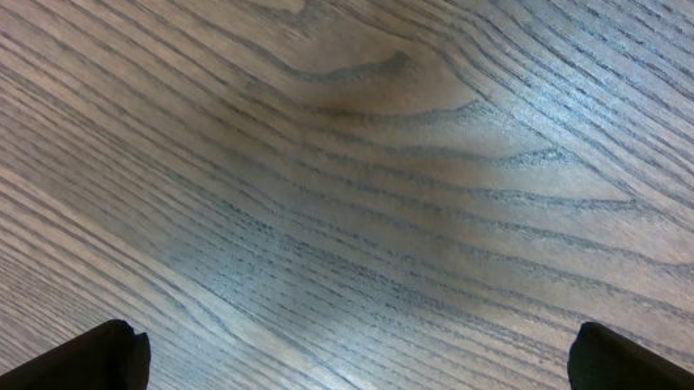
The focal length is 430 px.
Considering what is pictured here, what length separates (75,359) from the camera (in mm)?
74

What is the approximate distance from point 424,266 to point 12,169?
0.177 m

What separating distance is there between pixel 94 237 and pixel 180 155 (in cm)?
5.7

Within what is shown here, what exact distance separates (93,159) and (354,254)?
0.113 metres

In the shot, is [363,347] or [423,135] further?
[363,347]

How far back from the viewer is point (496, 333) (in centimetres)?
16.8

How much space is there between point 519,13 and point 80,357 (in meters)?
0.151

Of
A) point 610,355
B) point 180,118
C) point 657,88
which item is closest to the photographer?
point 610,355

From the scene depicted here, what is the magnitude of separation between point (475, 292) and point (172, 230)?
0.125 m

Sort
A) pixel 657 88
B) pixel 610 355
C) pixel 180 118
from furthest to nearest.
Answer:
1. pixel 180 118
2. pixel 657 88
3. pixel 610 355

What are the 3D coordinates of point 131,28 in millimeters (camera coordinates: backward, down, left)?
(-156, -62, 80)

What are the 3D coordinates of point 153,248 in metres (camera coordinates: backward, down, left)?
(-0.179, 0.022, 0.082)

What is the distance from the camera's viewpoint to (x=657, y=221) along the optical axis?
14.9 cm

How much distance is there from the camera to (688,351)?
6.28 inches

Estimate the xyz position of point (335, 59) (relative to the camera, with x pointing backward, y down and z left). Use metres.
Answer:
(-0.150, -0.048, 0.004)

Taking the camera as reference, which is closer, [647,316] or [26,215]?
[647,316]

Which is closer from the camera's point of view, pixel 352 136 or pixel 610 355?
pixel 610 355

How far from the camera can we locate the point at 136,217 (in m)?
0.176

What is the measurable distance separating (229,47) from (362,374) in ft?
0.467

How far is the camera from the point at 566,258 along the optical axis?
15.7cm

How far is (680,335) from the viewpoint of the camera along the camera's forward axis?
15.9cm

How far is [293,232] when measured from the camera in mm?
169

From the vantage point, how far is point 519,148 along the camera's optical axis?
5.88 inches
